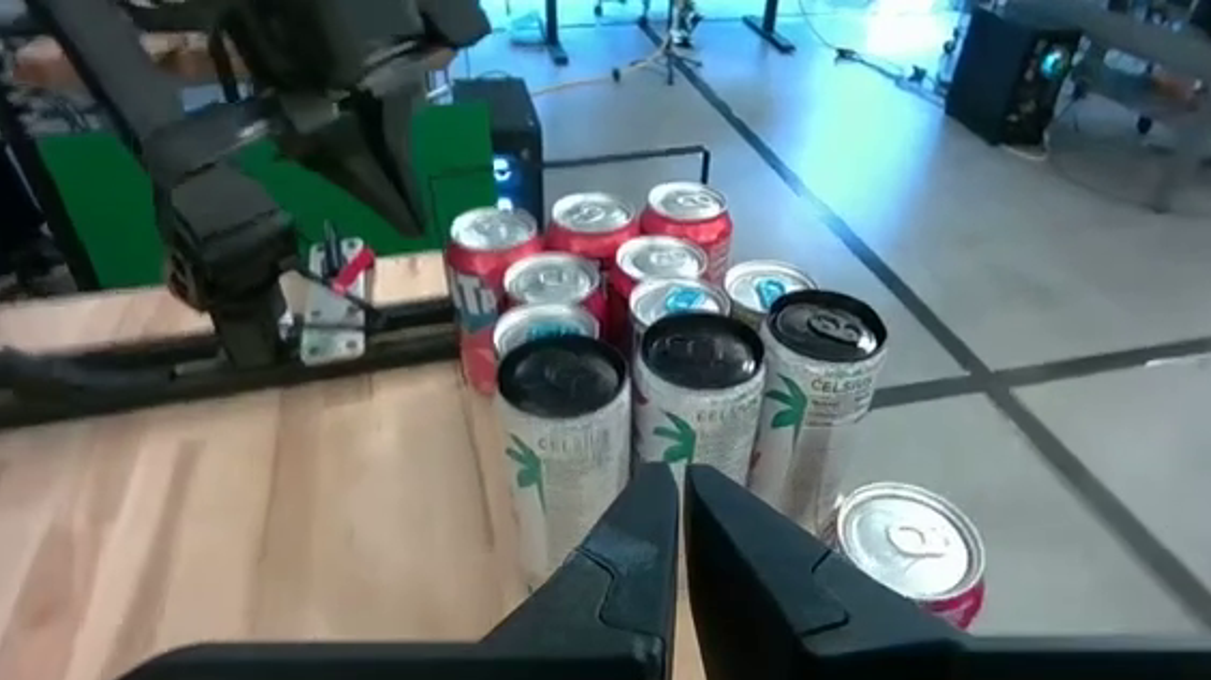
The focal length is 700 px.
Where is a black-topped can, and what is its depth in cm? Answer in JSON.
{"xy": [561, 374], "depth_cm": 28.7}
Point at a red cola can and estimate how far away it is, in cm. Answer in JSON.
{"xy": [591, 228], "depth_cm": 44.6}
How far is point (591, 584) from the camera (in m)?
0.068
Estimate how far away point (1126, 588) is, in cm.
138.6
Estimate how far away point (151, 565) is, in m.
0.447
